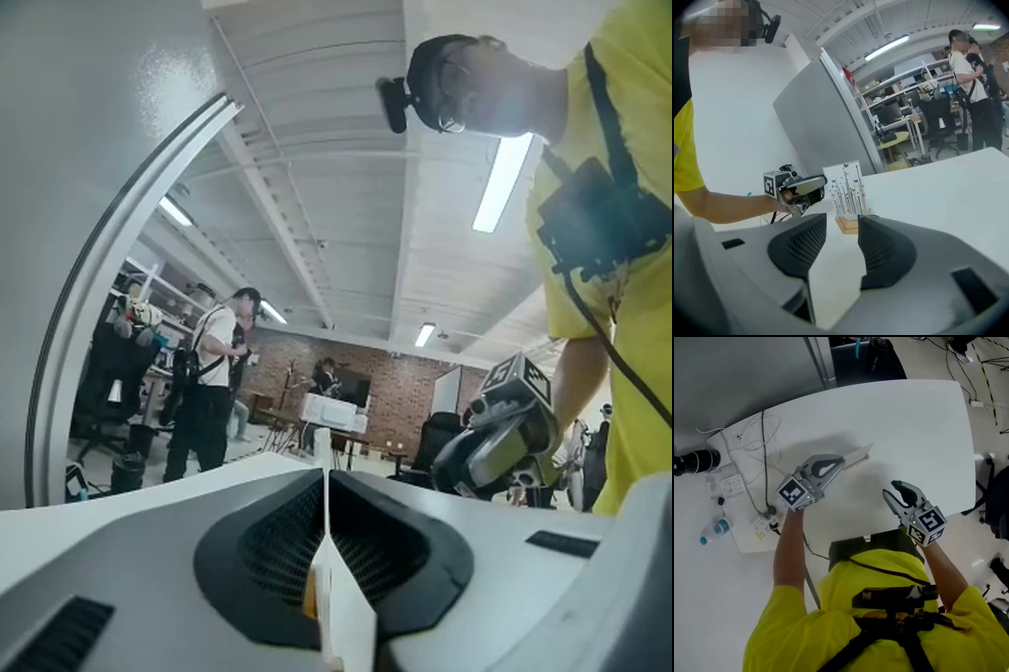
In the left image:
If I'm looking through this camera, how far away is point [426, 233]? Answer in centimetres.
233.6
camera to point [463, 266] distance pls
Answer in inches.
103.5
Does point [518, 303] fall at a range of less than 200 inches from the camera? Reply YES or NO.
YES.
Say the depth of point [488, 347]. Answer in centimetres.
460.8
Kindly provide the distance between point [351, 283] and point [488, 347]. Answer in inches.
136.8
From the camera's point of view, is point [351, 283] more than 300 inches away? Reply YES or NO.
NO.
